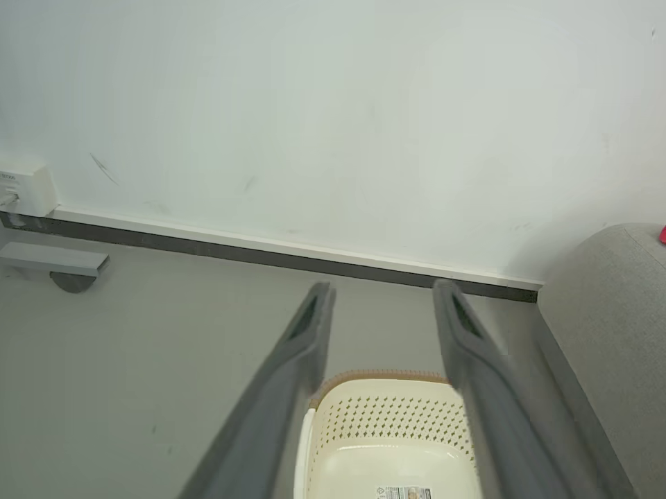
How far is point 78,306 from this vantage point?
0.62 metres

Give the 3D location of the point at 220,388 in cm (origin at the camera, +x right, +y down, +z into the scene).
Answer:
(-17.6, 22.0, 54.4)

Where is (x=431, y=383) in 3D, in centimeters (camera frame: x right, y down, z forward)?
(13.2, 18.0, 43.2)

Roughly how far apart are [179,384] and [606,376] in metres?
0.67

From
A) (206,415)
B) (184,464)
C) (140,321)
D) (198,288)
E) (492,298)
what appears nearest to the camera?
(184,464)

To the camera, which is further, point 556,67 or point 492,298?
point 492,298

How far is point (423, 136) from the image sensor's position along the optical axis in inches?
23.63

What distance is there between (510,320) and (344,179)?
0.52 metres

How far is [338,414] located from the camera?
45.2cm

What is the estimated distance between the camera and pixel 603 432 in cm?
45.5

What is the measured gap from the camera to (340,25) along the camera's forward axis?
51.1 cm

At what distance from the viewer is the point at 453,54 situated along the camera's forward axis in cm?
52.0

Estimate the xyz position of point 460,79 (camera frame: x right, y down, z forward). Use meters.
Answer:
(0.209, -0.280, 0.540)

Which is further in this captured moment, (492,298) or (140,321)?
(492,298)

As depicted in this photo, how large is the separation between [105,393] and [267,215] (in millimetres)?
398

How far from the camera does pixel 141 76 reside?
1.870 feet

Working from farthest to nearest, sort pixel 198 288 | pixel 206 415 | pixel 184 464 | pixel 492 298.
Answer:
pixel 492 298 → pixel 198 288 → pixel 206 415 → pixel 184 464

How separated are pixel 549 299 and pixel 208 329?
0.65 meters

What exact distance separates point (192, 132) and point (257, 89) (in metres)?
0.14

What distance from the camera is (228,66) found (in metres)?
0.56

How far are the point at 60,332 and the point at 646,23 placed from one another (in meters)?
1.06

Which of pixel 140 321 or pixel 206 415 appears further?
pixel 140 321

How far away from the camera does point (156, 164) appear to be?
660mm
